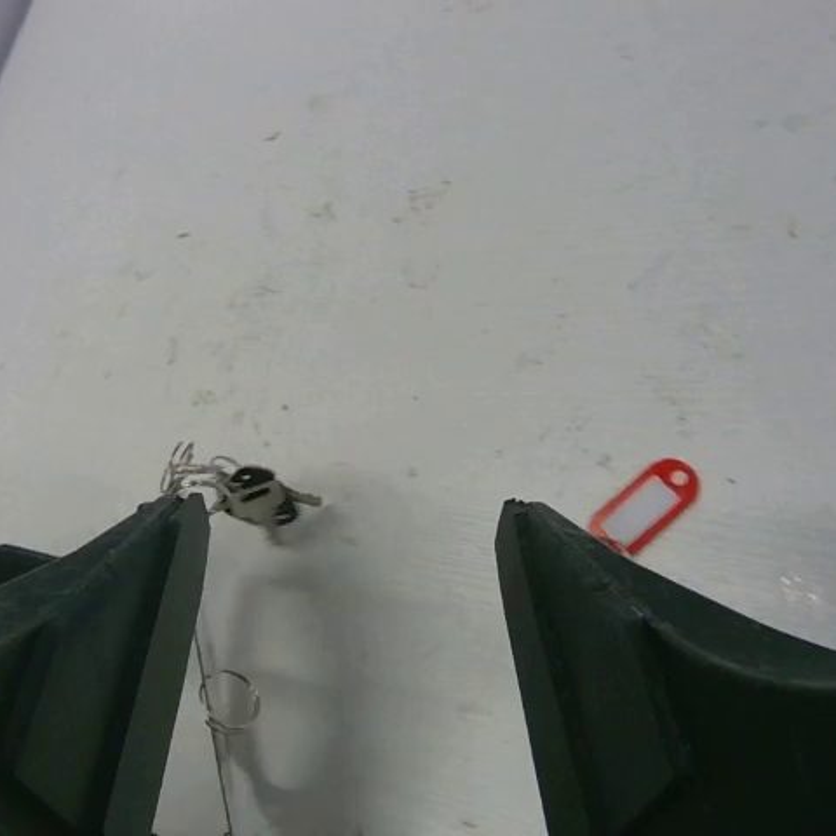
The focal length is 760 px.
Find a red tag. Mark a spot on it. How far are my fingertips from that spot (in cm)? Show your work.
Where the fingertips would meet: pixel (348, 509), depth ≈ 14.9 cm
Red tag: pixel (645, 504), depth ≈ 29.9 cm
Ahead = object depth - fingertip depth = 29.9 - 14.9 = 15.0 cm
Right of the fingertips ≈ 11.4 cm
Down from the fingertips ≈ 1.6 cm
Straight-line distance = √(ahead² + right² + down²) = √(15.0² + 11.4² + 1.6²) = 18.9 cm
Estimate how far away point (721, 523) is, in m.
0.283
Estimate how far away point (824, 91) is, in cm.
32.3
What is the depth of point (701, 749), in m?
0.064
